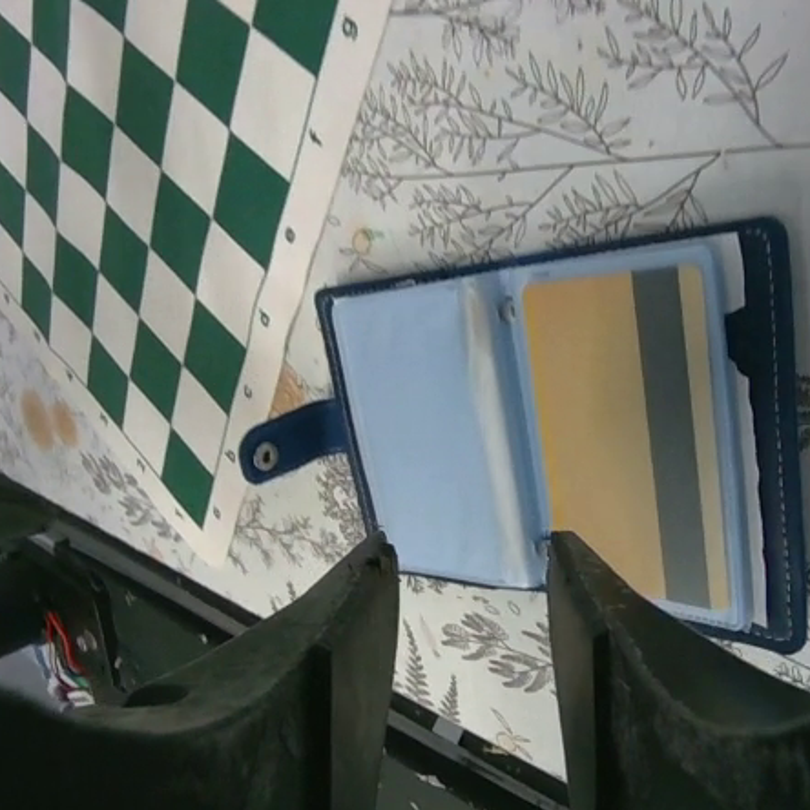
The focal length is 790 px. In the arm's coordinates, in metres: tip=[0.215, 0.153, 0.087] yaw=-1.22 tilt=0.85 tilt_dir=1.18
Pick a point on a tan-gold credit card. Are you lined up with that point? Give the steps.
Tan-gold credit card: pixel (626, 424)
Spot straight below the gripper: (646, 449)
Error right in the image: about -0.006 m
Error up in the image: about 0.006 m
Image right, in the arm's axes = (cos(yaw), sin(yaw)) = (cos(-1.22), sin(-1.22)) = (0.344, -0.939)
Image up, in the arm's axes = (-sin(yaw), cos(yaw)) = (0.939, 0.344)
Move = error right * image right + error up * image up = -0.006 * (0.344, -0.939) + 0.006 * (0.939, 0.344) = (0.004, 0.008) m
New position = tip + move = (0.215, 0.153) + (0.004, 0.008) = (0.219, 0.161) m
Length of the move = sqrt(0.004^2 + 0.008^2) = 0.009 m
Lined up (within 0.02 m)? 0.009 < 0.02, so yes
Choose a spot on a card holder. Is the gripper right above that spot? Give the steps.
Card holder: pixel (482, 373)
Spot straight below the gripper: (646, 449)
Error right in the image: about -0.054 m
Error up in the image: about 0.011 m
Image right, in the arm's axes = (cos(yaw), sin(yaw)) = (cos(-1.22), sin(-1.22)) = (0.344, -0.939)
Image up, in the arm's axes = (-sin(yaw), cos(yaw)) = (0.939, 0.344)
Move = error right * image right + error up * image up = -0.054 * (0.344, -0.939) + 0.011 * (0.939, 0.344) = (-0.008, 0.054) m
New position = tip + move = (0.215, 0.153) + (-0.008, 0.054) = (0.207, 0.207) m
Length of the move = sqrt((-0.008)^2 + 0.054^2) = 0.055 m
Lined up (within 0.02 m)? 0.055 >= 0.02, so no
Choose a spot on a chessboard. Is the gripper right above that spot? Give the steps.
Chessboard: pixel (137, 123)
Spot straight below the gripper: (646, 449)
Error right in the image: about -0.243 m
Error up in the image: about 0.086 m
Image right, in the arm's axes = (cos(yaw), sin(yaw)) = (cos(-1.22), sin(-1.22)) = (0.344, -0.939)
Image up, in the arm's axes = (-sin(yaw), cos(yaw)) = (0.939, 0.344)
Move = error right * image right + error up * image up = -0.243 * (0.344, -0.939) + 0.086 * (0.939, 0.344) = (-0.003, 0.258) m
New position = tip + move = (0.215, 0.153) + (-0.003, 0.258) = (0.212, 0.411) m
Length of the move = sqrt((-0.003)^2 + 0.258^2) = 0.258 m
Lined up (within 0.02 m)? 0.258 >= 0.02, so no
